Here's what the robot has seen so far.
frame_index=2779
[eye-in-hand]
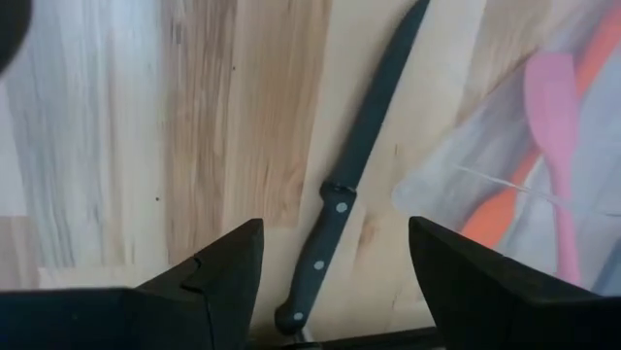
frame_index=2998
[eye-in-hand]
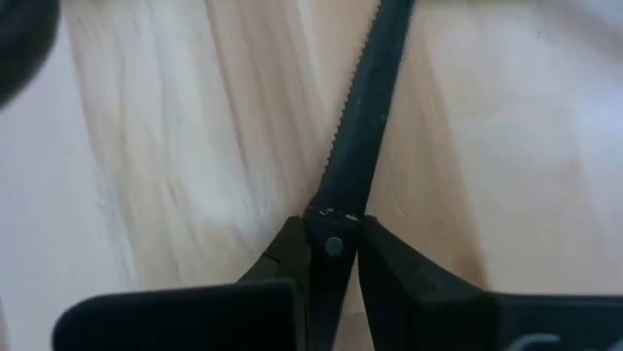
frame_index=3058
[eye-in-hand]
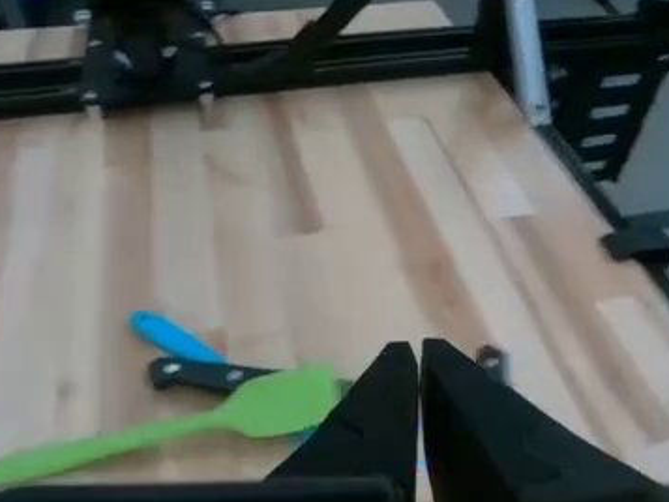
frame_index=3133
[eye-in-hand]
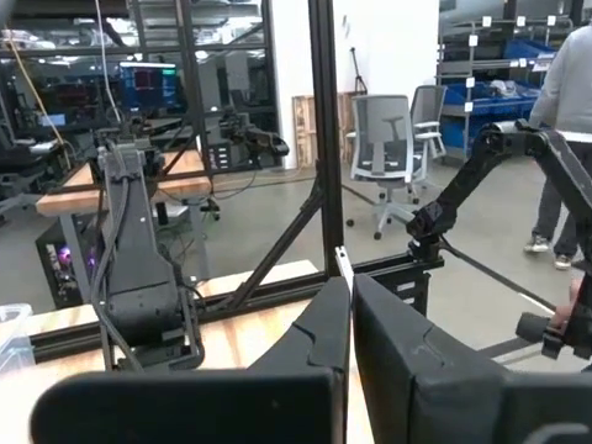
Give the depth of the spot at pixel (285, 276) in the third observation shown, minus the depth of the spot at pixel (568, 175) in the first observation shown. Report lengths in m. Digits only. 0.216
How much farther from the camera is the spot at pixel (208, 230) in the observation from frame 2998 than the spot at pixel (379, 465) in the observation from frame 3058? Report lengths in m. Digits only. 0.050
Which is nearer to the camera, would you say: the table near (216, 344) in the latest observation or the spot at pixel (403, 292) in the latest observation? table near (216, 344) in the latest observation
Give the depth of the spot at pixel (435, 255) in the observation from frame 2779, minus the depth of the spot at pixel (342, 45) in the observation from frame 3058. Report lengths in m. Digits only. -0.597
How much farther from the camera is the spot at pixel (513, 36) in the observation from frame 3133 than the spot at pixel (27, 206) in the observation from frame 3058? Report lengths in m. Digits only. 4.588
